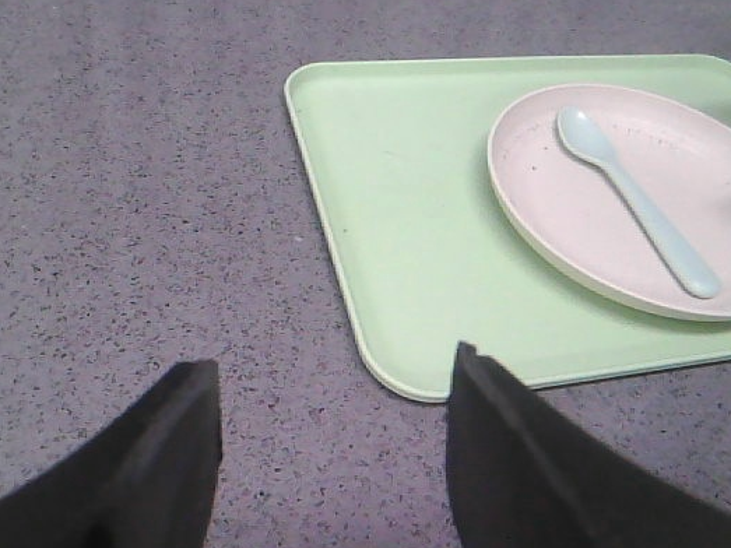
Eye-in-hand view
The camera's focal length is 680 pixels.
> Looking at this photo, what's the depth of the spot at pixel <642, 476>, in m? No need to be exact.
Around 0.08 metres
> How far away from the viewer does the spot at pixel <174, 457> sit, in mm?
Around 93 millimetres
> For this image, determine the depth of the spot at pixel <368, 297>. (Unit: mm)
Around 365 millimetres
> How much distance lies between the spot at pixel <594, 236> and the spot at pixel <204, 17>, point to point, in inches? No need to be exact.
Around 13 inches
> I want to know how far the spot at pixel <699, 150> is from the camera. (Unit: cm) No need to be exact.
Around 48 centimetres
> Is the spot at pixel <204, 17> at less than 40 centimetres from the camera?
No
